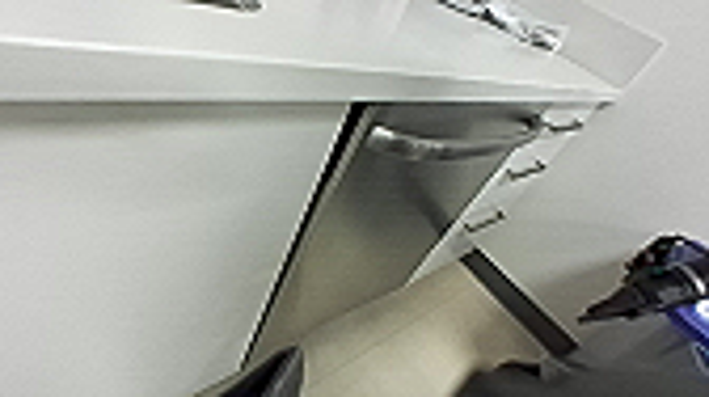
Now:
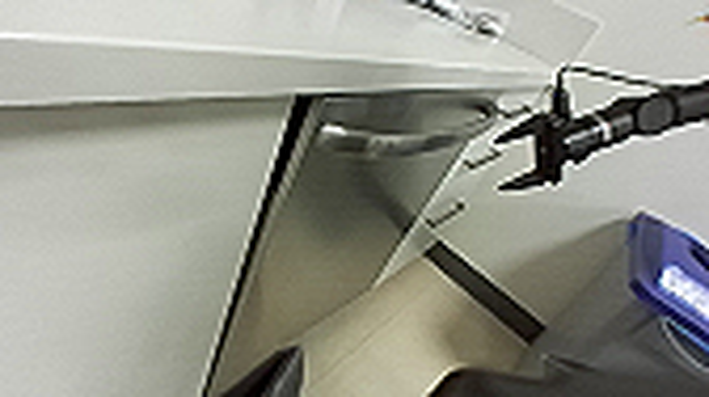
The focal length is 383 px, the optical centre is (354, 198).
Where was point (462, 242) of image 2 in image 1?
[499, 252]
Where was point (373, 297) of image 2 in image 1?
[405, 295]
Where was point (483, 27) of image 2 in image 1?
[537, 39]
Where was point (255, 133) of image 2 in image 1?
[317, 130]
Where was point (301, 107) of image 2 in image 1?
[356, 111]
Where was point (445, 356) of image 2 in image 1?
[469, 359]
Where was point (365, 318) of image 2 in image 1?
[395, 313]
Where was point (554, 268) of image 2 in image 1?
[592, 286]
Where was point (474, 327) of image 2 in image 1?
[503, 336]
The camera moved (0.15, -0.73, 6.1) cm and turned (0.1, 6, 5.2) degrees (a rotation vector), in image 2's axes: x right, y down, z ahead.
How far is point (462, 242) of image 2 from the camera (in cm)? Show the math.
In image 1: (499, 252)
Lens distortion: small
Corrected for the turn = (499, 252) rotated by (-0.1, -6, -5.2) degrees = (459, 240)
Disparity in x = 459 − 462 = -3 px, too small to triangulate
Estimated depth ≈ 152.6 cm
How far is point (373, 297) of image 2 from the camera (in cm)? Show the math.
In image 1: (405, 295)
Lens distortion: small
Corrected for the turn = (405, 295) rotated by (-0.1, -6, -5.2) degrees = (373, 292)
Disparity in y = 292 − 297 = -5 px, too small to triangulate
Estimated depth ≈ 135.5 cm
